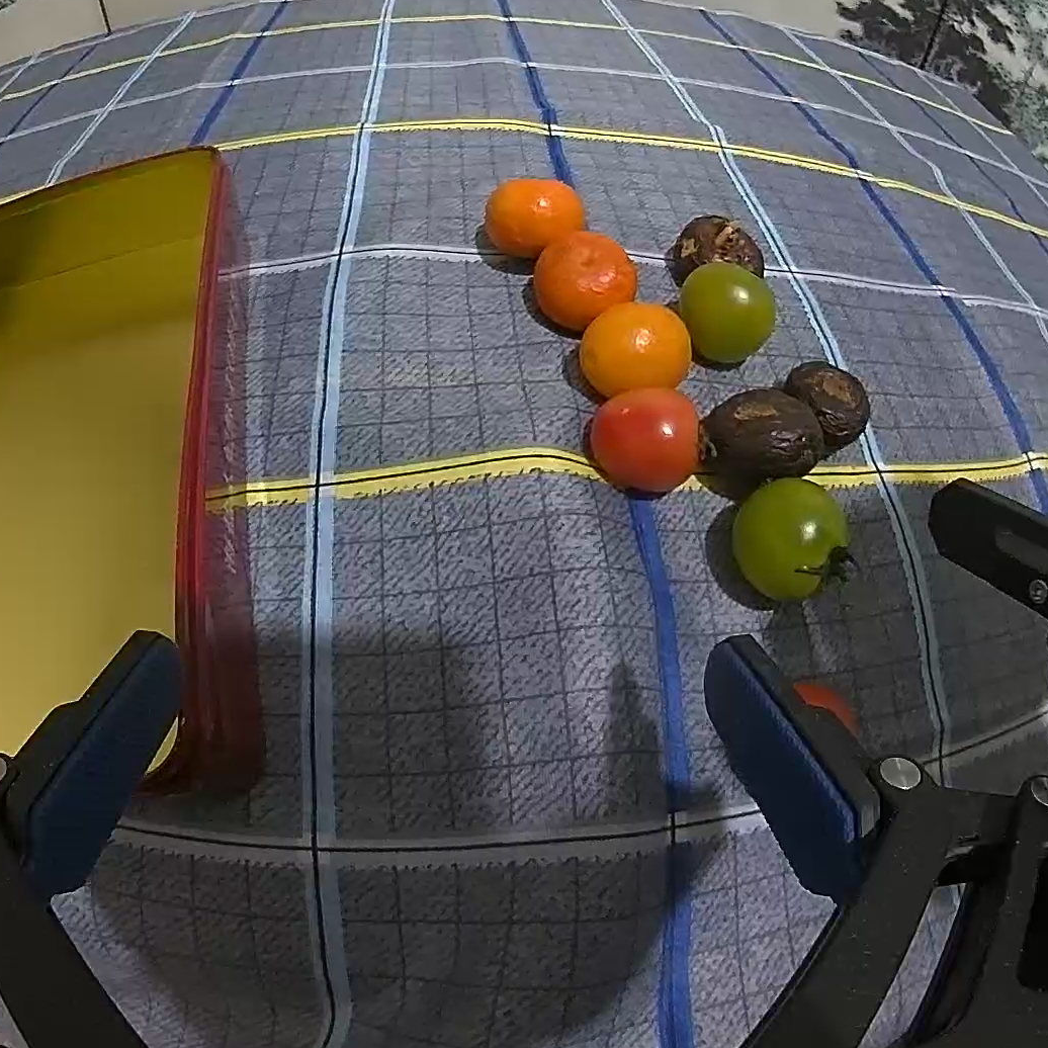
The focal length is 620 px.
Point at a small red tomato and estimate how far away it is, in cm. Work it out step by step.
Location: (643, 434)
Edges: (644, 387), (644, 491)
Apparent size = 491 − 387 = 104 px
True size ≈ 3.0 cm
Depth = focal length × true size / apparent size = 620 × 3.0 / 104 = 17.9 cm
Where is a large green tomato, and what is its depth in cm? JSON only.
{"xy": [790, 530], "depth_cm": 14.8}
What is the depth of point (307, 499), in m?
0.190
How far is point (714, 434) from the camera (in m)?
0.180
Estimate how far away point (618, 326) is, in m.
0.187
